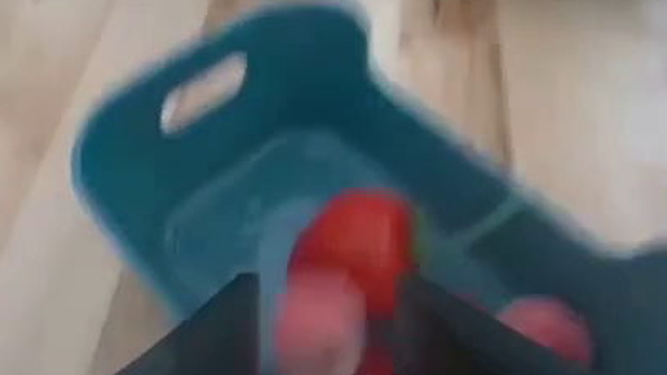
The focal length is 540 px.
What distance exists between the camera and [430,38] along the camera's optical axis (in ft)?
0.833

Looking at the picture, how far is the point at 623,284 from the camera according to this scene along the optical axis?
5.99 inches

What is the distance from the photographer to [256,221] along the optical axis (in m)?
0.192

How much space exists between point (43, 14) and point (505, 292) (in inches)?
9.45

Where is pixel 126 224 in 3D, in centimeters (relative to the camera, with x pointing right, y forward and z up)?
(-6.1, 15.3, -1.1)

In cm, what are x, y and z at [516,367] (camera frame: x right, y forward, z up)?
(2.3, 6.9, -2.2)

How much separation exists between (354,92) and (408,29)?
0.270 feet

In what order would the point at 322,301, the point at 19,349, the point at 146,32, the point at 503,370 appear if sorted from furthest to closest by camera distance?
1. the point at 146,32
2. the point at 19,349
3. the point at 322,301
4. the point at 503,370

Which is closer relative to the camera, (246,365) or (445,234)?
(246,365)

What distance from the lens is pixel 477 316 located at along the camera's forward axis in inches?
3.41

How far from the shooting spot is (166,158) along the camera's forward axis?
173 mm

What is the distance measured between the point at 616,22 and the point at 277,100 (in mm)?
176

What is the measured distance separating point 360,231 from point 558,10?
0.179 meters

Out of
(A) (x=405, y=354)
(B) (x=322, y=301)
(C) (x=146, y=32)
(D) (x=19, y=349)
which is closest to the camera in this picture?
(A) (x=405, y=354)

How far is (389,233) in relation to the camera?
0.518 feet

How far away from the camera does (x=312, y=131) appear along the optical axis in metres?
0.208

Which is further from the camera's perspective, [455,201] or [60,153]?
[60,153]

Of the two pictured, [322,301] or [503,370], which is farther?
[322,301]

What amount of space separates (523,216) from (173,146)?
112mm

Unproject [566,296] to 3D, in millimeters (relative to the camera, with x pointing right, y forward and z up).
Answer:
(70, 168, -33)

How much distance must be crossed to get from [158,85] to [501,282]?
0.126 metres

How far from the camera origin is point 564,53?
254 millimetres

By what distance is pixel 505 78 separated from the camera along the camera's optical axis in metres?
0.243
